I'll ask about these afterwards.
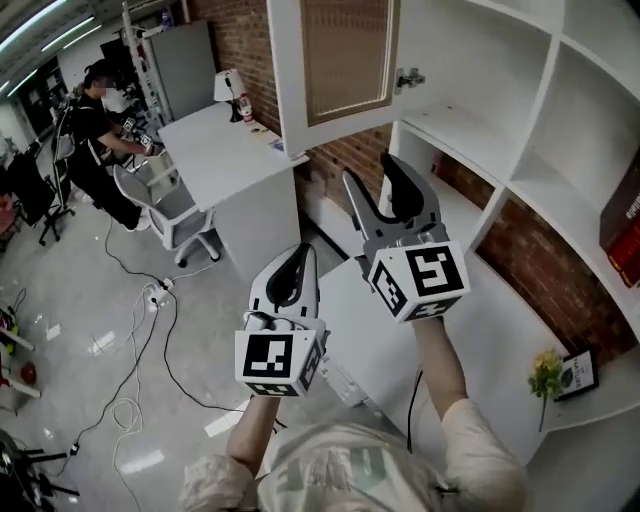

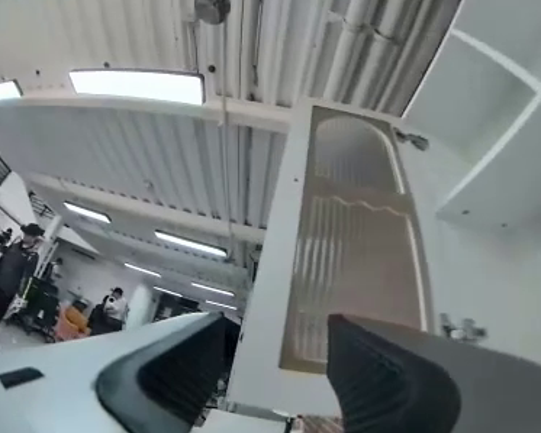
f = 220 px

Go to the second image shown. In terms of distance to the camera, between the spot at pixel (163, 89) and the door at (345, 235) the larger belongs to the spot at pixel (163, 89).
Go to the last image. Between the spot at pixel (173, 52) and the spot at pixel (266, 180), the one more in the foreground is the spot at pixel (173, 52).
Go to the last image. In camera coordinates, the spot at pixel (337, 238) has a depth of 0.31 metres.
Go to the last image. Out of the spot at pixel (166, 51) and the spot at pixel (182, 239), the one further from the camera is the spot at pixel (182, 239).
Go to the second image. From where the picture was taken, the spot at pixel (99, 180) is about 3.18 metres away.
